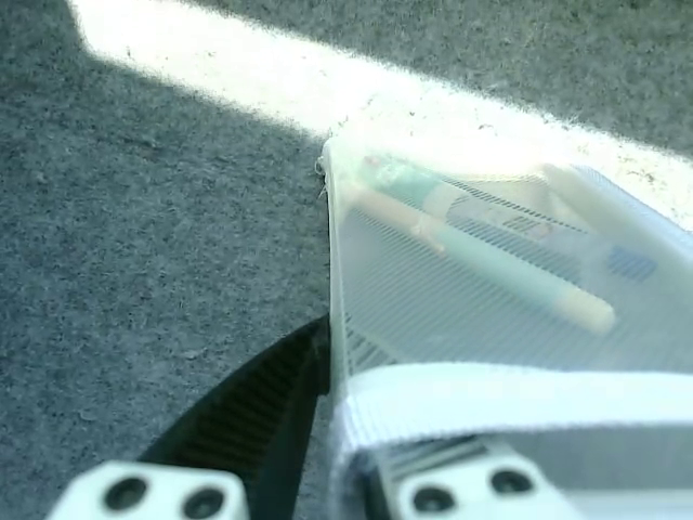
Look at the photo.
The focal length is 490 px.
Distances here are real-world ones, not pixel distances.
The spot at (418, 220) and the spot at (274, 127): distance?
9 cm.

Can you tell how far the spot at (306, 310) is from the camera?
27 cm.

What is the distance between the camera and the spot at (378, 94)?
27 cm.

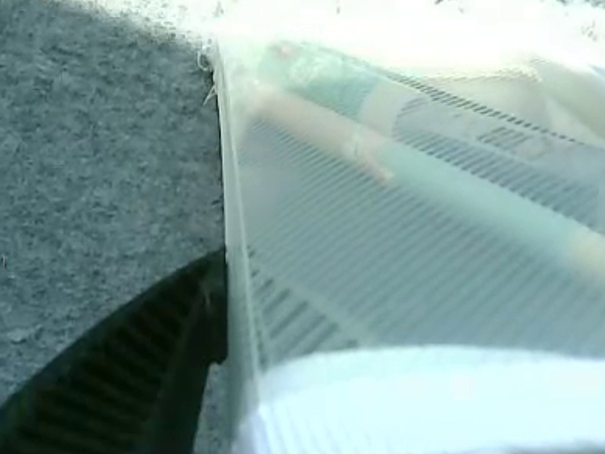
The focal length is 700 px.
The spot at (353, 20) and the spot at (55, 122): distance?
12 cm.

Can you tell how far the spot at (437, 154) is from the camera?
23 cm.

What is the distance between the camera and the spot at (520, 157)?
24 cm.

